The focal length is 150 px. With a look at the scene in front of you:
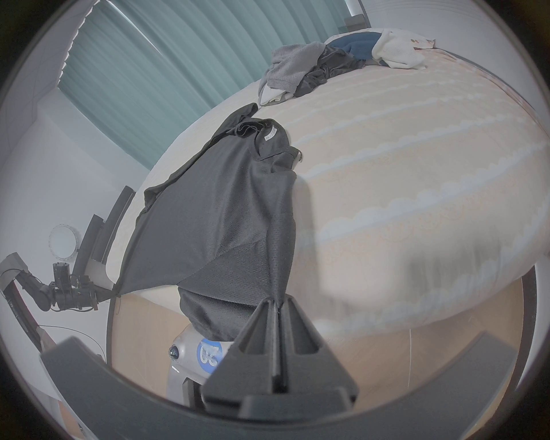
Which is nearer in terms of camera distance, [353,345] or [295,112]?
[353,345]

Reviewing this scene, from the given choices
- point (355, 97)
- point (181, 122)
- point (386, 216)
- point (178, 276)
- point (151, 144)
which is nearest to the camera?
point (386, 216)

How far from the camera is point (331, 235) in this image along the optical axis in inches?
4.69

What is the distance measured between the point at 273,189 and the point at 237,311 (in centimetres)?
12.2

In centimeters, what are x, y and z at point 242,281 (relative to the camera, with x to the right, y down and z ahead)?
(-2.6, 5.1, 11.7)

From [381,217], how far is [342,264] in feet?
0.165

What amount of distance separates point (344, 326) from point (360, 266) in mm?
46

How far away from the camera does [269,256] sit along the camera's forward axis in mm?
114

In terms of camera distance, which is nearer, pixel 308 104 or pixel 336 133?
pixel 336 133

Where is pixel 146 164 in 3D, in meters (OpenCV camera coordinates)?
(-2.154, -0.938, 1.924)

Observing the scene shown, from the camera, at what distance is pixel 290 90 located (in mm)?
285

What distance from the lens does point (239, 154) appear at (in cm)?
24.9

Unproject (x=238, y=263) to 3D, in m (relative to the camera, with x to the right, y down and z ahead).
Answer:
(-0.033, 0.039, 0.128)

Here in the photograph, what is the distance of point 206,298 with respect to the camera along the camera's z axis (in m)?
0.128

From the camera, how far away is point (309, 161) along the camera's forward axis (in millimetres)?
173

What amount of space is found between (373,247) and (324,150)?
0.130 m

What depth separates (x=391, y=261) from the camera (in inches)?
3.47

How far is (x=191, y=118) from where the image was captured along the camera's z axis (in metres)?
1.403

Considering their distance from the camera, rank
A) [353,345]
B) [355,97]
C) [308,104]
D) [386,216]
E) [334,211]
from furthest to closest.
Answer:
[308,104], [355,97], [334,211], [386,216], [353,345]

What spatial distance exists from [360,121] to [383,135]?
0.163 feet

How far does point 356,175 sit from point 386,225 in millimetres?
59

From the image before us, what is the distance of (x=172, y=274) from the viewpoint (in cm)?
18.1

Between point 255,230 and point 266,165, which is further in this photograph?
point 266,165
